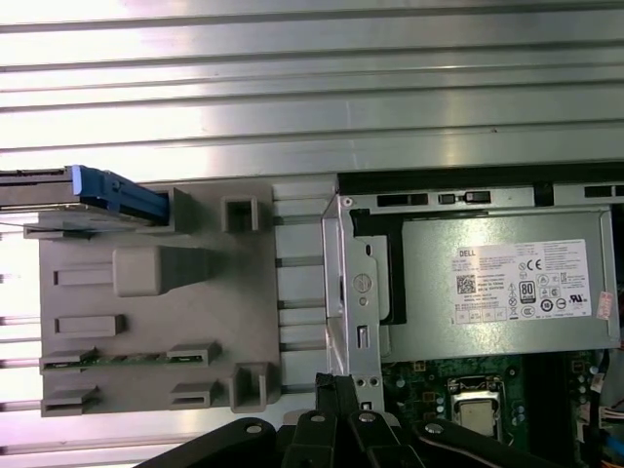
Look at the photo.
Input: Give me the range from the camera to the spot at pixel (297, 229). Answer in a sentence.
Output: The distance between the lens and the spot at pixel (297, 229) is 0.366 m.
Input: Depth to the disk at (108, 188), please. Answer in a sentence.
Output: The scene depth at the disk at (108, 188) is 0.226 m.
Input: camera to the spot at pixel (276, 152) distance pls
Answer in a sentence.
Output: From the lens, the spot at pixel (276, 152) is about 0.369 m away.
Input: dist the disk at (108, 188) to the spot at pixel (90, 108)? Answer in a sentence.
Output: The vector from the disk at (108, 188) to the spot at pixel (90, 108) has a length of 0.193 m.
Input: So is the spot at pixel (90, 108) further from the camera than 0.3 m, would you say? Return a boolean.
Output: true
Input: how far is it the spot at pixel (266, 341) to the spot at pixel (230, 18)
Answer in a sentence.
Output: The straight-line distance between the spot at pixel (266, 341) and the spot at pixel (230, 18) is 0.313 m.
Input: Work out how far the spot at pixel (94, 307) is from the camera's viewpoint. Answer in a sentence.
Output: The estimated depth of the spot at pixel (94, 307) from the camera is 0.351 m.
